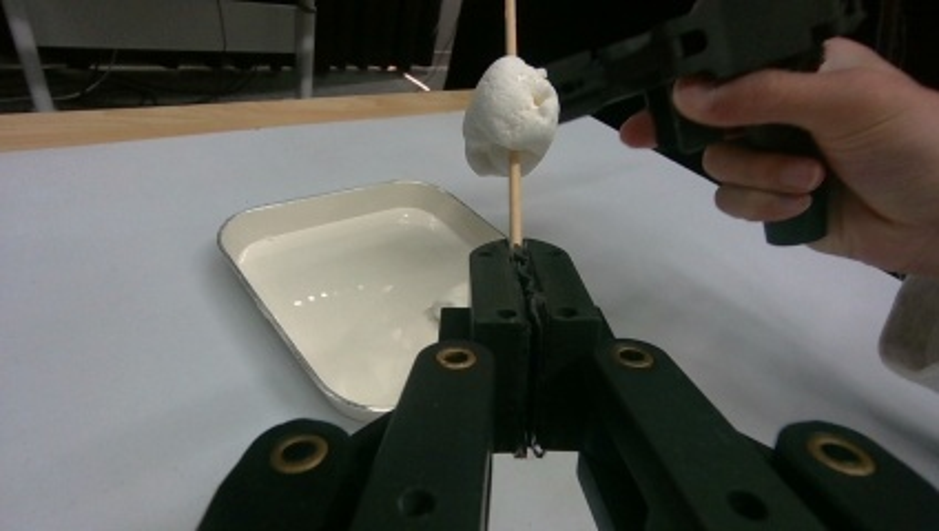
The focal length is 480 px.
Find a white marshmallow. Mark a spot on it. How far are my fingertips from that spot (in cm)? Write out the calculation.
Where the fingertips would meet: pixel (510, 297), depth ≈ 11.4 cm
White marshmallow: pixel (510, 118), depth ≈ 9.0 cm
Ahead = object depth - fingertip depth = 9.0 - 11.4 = -2.4 cm
Right of the fingertips ≈ -0.2 cm
Down from the fingertips ≈ -3.5 cm
Straight-line distance = √(ahead² + right² + down²) = √((-2.4)² + (-0.2)² + (-3.5)²) = 4.2 cm
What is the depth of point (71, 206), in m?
0.26
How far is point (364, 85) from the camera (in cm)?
223.6
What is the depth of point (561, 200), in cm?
40.3
